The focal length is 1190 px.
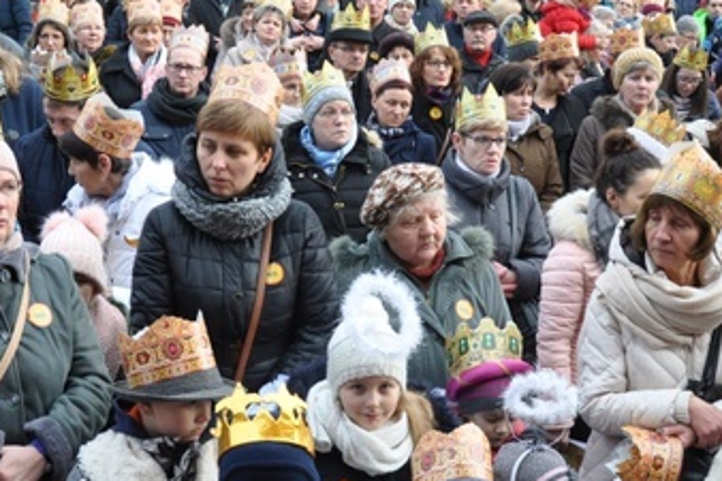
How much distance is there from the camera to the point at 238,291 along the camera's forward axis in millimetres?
4748

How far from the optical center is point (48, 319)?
395 centimetres

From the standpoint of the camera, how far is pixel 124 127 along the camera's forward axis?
18.9 feet

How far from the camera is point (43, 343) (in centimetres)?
392

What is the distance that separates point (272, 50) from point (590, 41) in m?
4.31

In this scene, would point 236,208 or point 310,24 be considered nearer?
point 236,208

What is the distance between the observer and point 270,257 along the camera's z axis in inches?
189

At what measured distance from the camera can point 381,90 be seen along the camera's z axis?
7.52 m

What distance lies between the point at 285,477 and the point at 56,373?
120cm

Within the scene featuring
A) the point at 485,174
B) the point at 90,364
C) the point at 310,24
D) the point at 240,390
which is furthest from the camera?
the point at 310,24

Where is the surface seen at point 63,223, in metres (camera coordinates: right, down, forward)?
(-1.27, -0.07, 5.09)

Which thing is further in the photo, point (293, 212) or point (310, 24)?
point (310, 24)

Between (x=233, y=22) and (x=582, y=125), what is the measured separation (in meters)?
4.16

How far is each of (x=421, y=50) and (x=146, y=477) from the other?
5.65 metres

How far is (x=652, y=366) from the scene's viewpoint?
4475 millimetres

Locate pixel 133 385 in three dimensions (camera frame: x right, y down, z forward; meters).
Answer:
(-0.69, 0.44, 3.60)

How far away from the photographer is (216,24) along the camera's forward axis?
571 inches

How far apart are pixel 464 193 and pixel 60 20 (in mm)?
4938

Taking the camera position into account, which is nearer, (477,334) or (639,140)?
(477,334)

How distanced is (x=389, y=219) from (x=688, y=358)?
1.28 metres

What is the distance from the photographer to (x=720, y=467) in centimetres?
394

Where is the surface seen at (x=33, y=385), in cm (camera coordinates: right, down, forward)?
(-107, 47, 386)

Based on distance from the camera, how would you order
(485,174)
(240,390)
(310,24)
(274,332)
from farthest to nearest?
(310,24) → (485,174) → (274,332) → (240,390)
